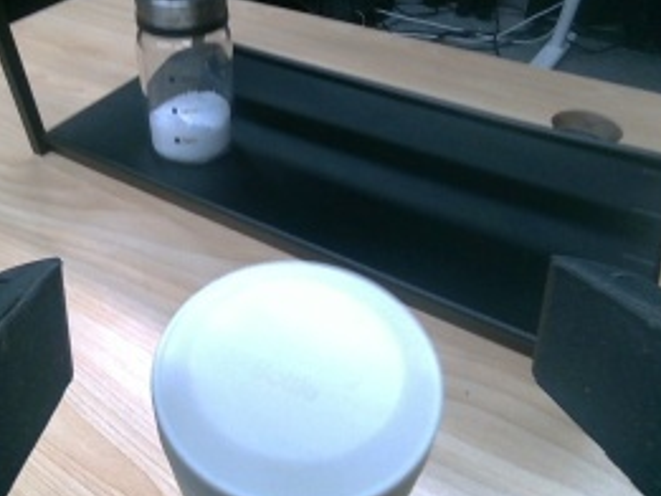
> In this picture, how far from the camera is the surface at (467, 426)? Answer in cm. Leave out the unit.
25.8
> Looking at this photo, what's the depth of the surface at (148, 380)? Answer in cm. Leave out the unit.
24.8
> In this picture, how far from the camera is the surface at (604, 231)? Answer in cm. Leave out the unit.
33.9
> Does the gap between the lens and the surface at (424, 8) exceed 100cm?
yep
> Estimate how far from the lens the surface at (216, 363) is. Answer in cm. Leave out the unit.
11.2
> Camera distance of the surface at (525, 18)? Answer in cm. Leave out the unit.
231.8
